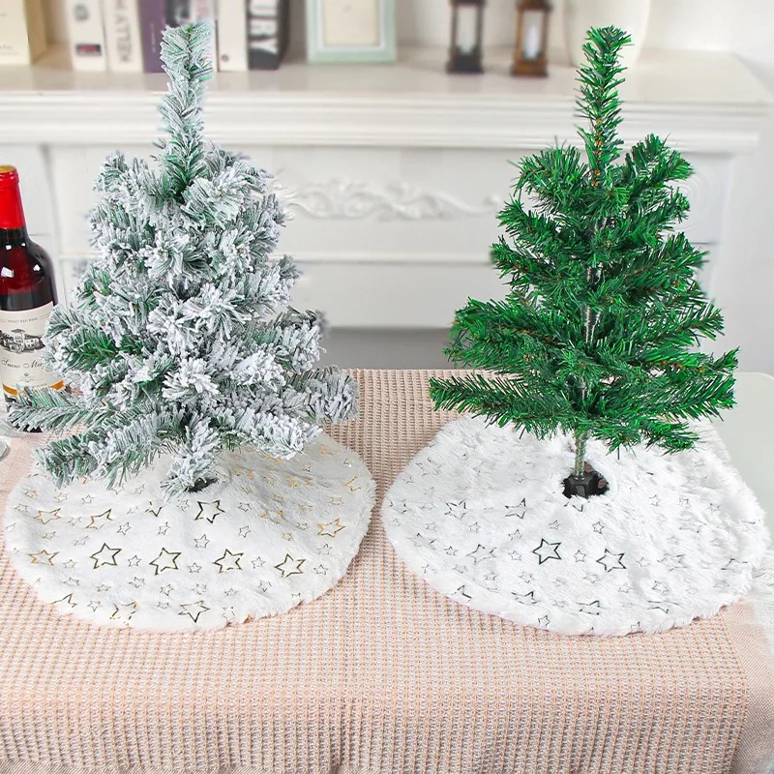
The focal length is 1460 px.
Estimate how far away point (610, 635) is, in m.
1.279
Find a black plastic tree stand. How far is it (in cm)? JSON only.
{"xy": [585, 484], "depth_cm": 141.2}
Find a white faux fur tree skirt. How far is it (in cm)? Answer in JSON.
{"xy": [577, 542], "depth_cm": 135.5}
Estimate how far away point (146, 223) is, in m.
1.277
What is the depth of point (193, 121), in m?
1.284
